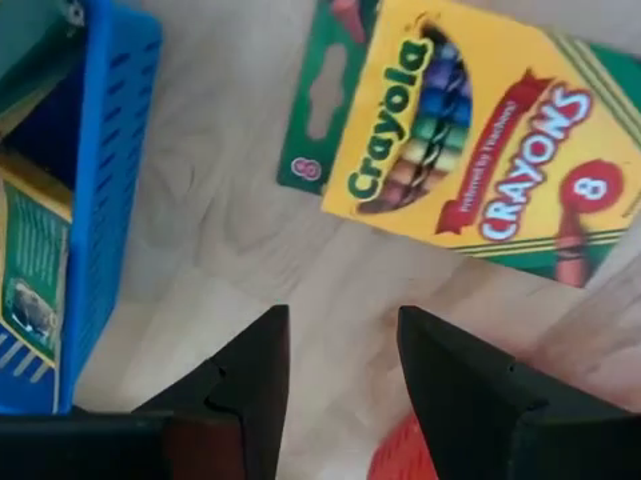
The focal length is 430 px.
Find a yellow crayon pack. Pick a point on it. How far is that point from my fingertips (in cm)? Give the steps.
Where the fingertips would meet: at (345, 320), depth: about 11.0 cm
Yellow crayon pack: at (520, 131), depth: about 12.4 cm
Ahead = object depth - fingertip depth = 12.4 - 11.0 = 1.4 cm
Right of the fingertips: about 5.2 cm
Down from the fingertips: about -5.2 cm
Distance = sqrt(ahead^2 + right^2 + down^2) = sqrt(1.4^2 + 5.2^2 + (-5.2)^2) = 7.5 cm
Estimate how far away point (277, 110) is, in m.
0.142
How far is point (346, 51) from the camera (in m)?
0.130
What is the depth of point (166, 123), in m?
0.150
